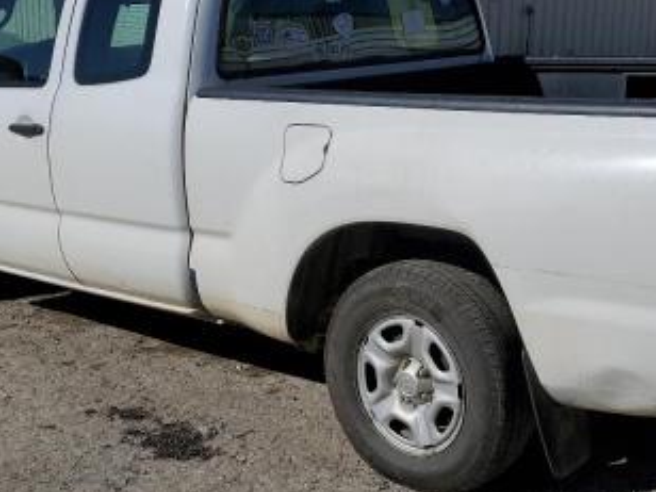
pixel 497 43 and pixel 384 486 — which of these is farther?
pixel 497 43

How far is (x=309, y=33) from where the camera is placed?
443 centimetres

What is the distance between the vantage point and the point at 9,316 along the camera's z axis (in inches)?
224

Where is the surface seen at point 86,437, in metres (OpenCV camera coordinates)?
(-0.90, 0.72, 4.17)

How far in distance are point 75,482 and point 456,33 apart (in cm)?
262

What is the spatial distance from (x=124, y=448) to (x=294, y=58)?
165cm

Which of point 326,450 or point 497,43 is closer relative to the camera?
point 326,450

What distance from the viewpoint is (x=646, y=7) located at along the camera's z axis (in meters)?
19.6

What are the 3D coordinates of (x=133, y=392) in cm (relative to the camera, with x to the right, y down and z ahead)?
(-81, 61, 461)

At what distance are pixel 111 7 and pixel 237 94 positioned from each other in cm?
93

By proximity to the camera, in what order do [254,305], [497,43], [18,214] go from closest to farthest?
1. [254,305]
2. [18,214]
3. [497,43]

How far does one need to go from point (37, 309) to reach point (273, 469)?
7.83 ft

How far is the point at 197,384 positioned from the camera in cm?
469

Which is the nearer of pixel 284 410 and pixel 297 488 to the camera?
pixel 297 488

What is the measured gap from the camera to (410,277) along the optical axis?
3.46 m

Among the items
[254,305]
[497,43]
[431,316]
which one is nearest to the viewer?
[431,316]

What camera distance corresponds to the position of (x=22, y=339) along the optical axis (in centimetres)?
532

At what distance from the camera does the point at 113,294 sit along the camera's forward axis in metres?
4.63

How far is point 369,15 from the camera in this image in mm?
4645

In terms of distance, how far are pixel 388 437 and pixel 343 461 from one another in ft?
1.08

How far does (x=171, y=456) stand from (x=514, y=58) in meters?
2.52

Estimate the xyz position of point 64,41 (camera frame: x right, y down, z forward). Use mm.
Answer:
(-1086, -852, 4607)

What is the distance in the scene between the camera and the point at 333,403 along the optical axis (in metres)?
3.81
